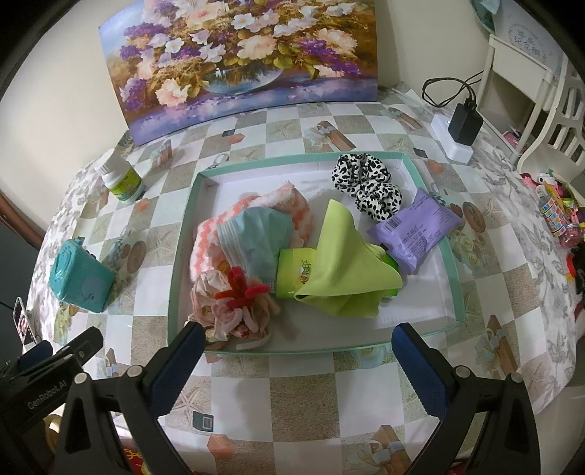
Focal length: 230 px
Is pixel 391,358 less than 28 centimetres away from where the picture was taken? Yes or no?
yes
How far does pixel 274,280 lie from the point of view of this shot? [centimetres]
The depth is 19.9 centimetres.
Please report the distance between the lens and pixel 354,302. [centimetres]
The camera is 17.8 centimetres from pixel 354,302.
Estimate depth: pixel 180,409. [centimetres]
Somewhere near 17.7 centimetres.
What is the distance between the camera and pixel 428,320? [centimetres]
Roughly 19.7 centimetres.
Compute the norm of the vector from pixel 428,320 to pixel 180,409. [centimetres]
It's about 27.9 centimetres.
